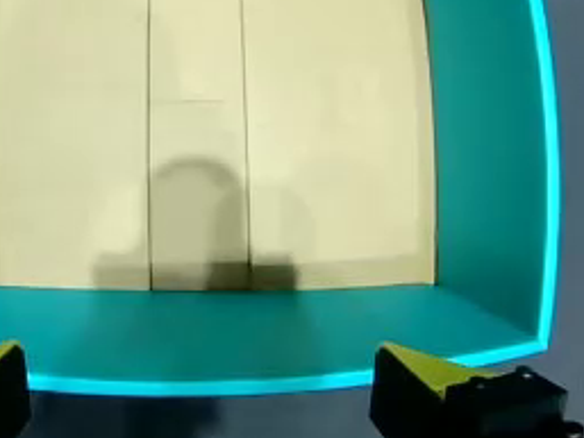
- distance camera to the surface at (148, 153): 31.7 centimeters.
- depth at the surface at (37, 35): 29.3 centimeters.
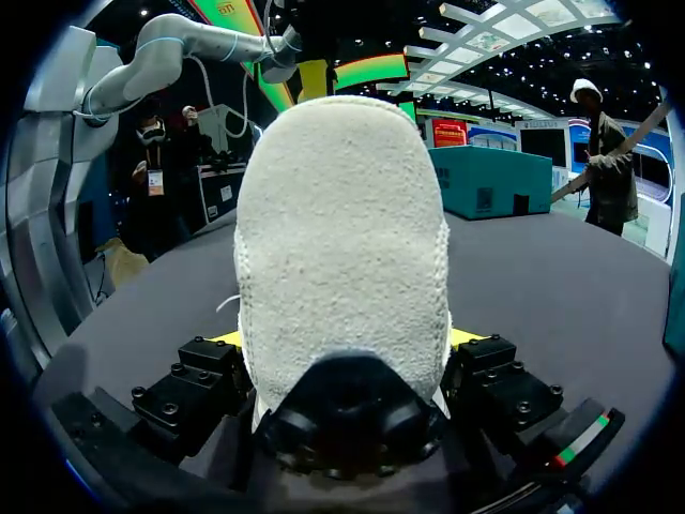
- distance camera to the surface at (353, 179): 6.0 centimeters.
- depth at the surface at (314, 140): 6.1 centimeters.
